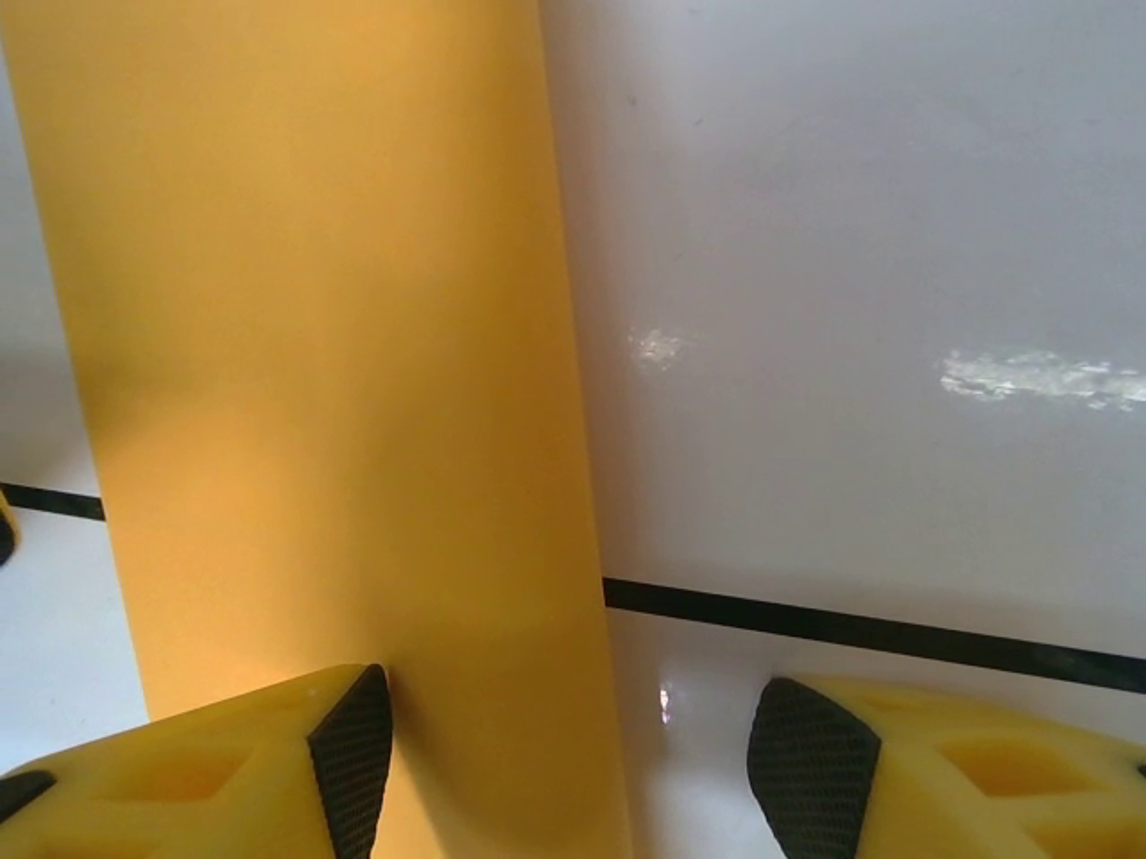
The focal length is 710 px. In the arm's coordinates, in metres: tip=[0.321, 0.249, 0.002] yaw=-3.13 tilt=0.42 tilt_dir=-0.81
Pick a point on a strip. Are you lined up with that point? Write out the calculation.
Strip: at (833, 627)
Spot straight below the gripper: (588, 698)
Error right in the picture ≈ 0.030 m
Error up in the picture ≈ 0.016 m
Picture right, in the arm's axes = (cos(yaw), sin(yaw)) = (cos(-3.13), sin(-3.13)) = (-1.000, -0.012)
Picture up, in the arm's axes = (-sin(yaw), cos(yaw)) = (0.012, -1.000)
Move = error right * picture right + error up * picture up = 0.030 * (-1.000, -0.012) + 0.016 * (0.012, -1.000) = (-0.030, -0.016) m
Target = tip + move = (0.321, 0.249) + (-0.030, -0.016) = (0.291, 0.233) m
Length of the move = sqrt((-0.030)^2 + (-0.016)^2) = 0.034 m
Lined up (within 0.02 m)? 0.034 >= 0.02, so no
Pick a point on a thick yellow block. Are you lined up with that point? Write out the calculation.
Thick yellow block: at (296, 195)
Spot straight below the gripper: (588, 698)
Error right in the picture ≈ -0.030 m
Error up in the picture ≈ 0.064 m
Picture right, in the arm's axes = (cos(yaw), sin(yaw)) = (cos(-3.13), sin(-3.13)) = (-1.000, -0.012)
Picture up, in the arm's axes = (-sin(yaw), cos(yaw)) = (0.012, -1.000)
Move = error right * picture right + error up * picture up = -0.030 * (-1.000, -0.012) + 0.064 * (0.012, -1.000) = (0.031, -0.064) m
Target = tip + move = (0.321, 0.249) + (0.031, -0.064) = (0.352, 0.185) m
Length of the move = sqrt(0.031^2 + (-0.064)^2) = 0.071 m
Lined up (within 0.02 m)? 0.071 >= 0.02, so no
